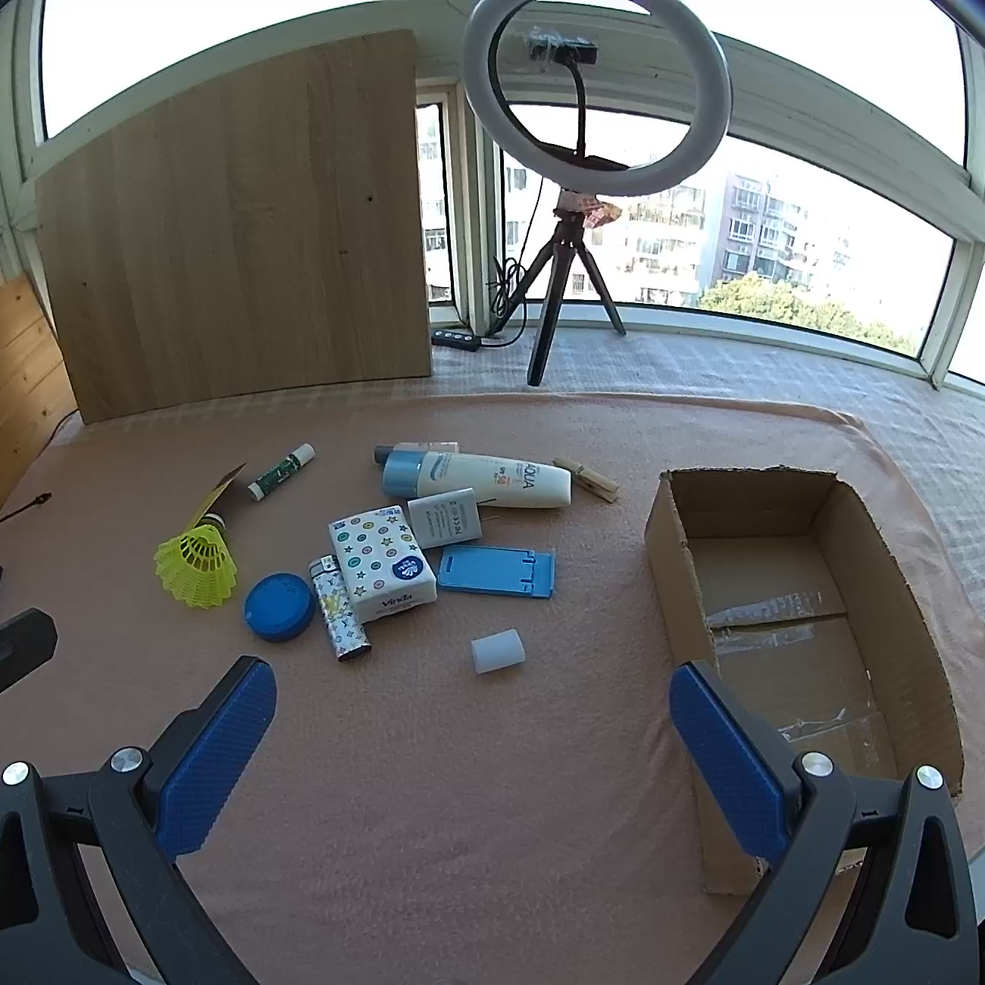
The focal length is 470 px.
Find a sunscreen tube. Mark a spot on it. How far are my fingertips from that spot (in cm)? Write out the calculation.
Where the fingertips would meet: at (475, 654), depth ≈ 12.9 cm
Sunscreen tube: at (492, 479), depth ≈ 34.8 cm
Ahead = object depth - fingertip depth = 34.8 - 12.9 = 21.9 cm
Right of the fingertips ≈ 1.4 cm
Down from the fingertips ≈ -7.0 cm
Total distance = √(ahead² + right² + down²) = √(21.9² + 1.4² + (-7.0)²) = 23.0 cm
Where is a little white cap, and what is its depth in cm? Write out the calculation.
Pixel: (497, 649)
Edges: (473, 659), (523, 644)
Size in pixels = √((523 - 473)² + (659 - 644)²) = 52 px
Real size ≈ 3.1 cm
Distance from the camera = focal length · real size / size in pixels = 470 · 3.1 / 52 = 28.0 cm
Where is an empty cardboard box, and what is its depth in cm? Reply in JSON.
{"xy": [676, 546], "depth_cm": 25.5}
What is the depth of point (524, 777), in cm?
22.8
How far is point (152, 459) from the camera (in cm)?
44.4
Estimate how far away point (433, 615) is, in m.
0.30
